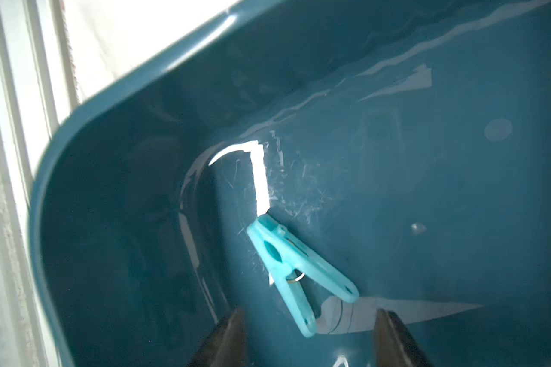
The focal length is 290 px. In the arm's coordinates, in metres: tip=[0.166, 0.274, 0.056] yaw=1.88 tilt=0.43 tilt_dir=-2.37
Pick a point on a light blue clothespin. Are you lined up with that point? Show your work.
Light blue clothespin: pixel (284, 253)
Where the gripper would land: (328, 277)
Error right in the picture ≈ -0.020 m
Error up in the picture ≈ 0.010 m
Picture right, in the arm's axes = (cos(yaw), sin(yaw)) = (cos(1.88), sin(1.88)) = (-0.304, 0.953)
Picture up, in the arm's axes = (-sin(yaw), cos(yaw)) = (-0.953, -0.304)
Move = error right · picture right + error up · picture up = -0.020 · (-0.304, 0.953) + 0.010 · (-0.953, -0.304) = (-0.003, -0.022) m
New position = tip + move = (0.166, 0.274) + (-0.003, -0.022) = (0.163, 0.252) m
Length of the move = √((-0.003)² + (-0.022)²) = 0.022 m
Lined up (within 0.02 m)? 0.022 ≥ 0.02, so no
